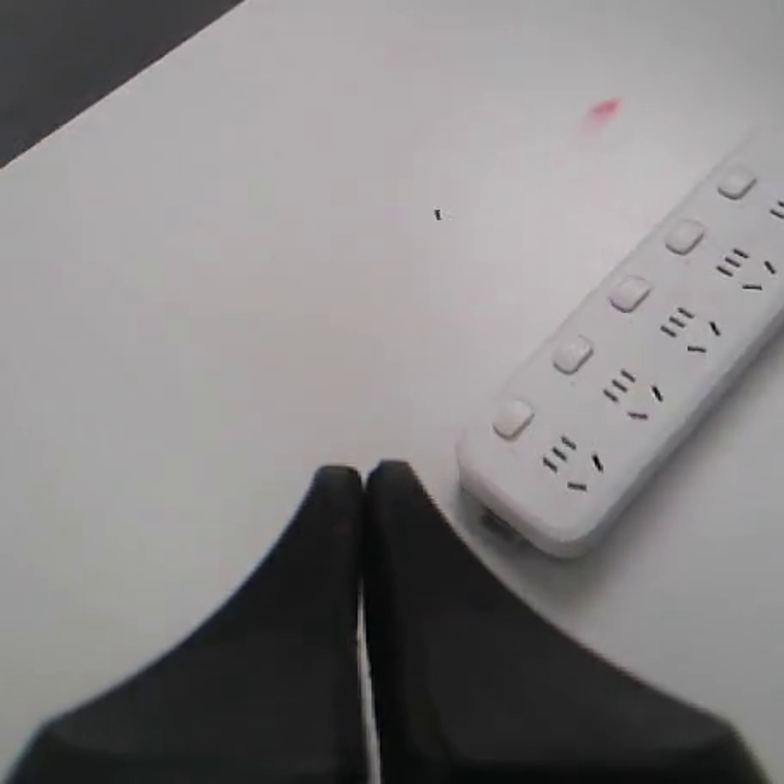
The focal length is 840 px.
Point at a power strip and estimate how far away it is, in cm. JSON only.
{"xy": [678, 327], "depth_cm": 38.8}
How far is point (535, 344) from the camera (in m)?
0.436
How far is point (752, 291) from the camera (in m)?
0.390
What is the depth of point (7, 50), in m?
1.059
